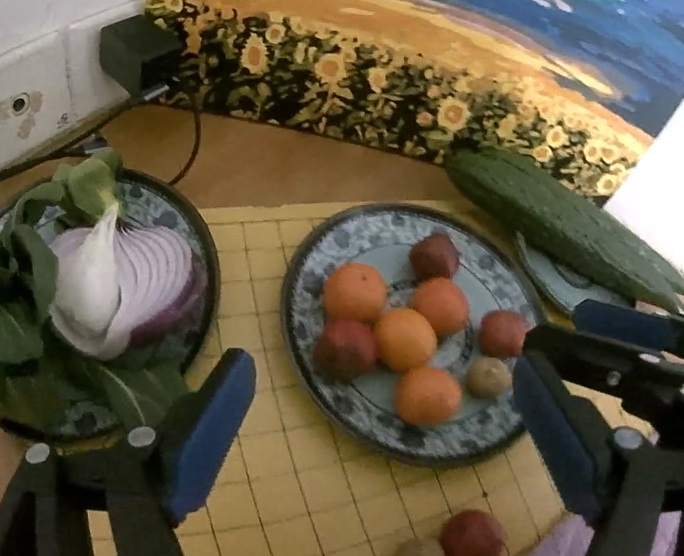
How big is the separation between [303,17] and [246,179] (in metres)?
0.13

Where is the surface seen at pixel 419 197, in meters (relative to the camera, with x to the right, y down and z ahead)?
(0.063, -0.066, 0.319)

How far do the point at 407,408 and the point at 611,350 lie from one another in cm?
10.1

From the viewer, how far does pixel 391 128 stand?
12.73 inches

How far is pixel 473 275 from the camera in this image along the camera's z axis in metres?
0.27

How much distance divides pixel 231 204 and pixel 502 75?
23.3 cm

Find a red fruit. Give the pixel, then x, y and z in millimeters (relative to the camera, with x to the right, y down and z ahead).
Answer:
(472,538), at (57, 124, 150)

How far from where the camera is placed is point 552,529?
178mm

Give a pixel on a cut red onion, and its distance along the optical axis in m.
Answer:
[139, 280], 0.158 m

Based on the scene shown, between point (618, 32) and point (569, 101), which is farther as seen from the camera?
point (569, 101)

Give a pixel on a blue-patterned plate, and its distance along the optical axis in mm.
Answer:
(308, 287), 226 mm

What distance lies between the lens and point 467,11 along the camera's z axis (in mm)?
233

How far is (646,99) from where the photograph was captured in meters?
0.26

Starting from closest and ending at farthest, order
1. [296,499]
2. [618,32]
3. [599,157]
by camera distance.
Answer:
[296,499], [618,32], [599,157]

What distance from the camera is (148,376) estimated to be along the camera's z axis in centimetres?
15.7

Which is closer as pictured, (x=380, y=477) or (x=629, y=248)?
(x=380, y=477)

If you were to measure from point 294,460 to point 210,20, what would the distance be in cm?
30.3

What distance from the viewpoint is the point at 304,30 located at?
256mm

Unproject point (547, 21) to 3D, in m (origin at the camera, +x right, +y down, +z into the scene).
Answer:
(0.153, -0.195, 0.227)

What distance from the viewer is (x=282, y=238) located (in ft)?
0.84

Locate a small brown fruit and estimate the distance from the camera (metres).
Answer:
(488, 378), 0.203 metres
